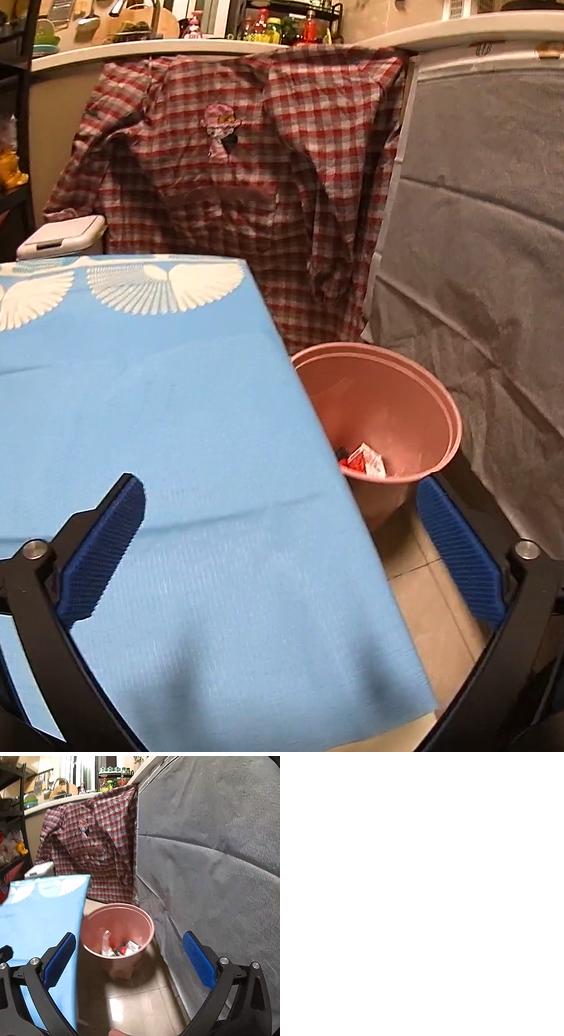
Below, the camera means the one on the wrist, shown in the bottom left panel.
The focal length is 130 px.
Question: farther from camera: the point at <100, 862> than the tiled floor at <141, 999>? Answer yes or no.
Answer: yes

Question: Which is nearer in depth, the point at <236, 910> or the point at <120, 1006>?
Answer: the point at <236, 910>

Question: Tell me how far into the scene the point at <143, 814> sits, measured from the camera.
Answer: 44.8 centimetres

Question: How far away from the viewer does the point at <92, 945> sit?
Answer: 47.1 centimetres

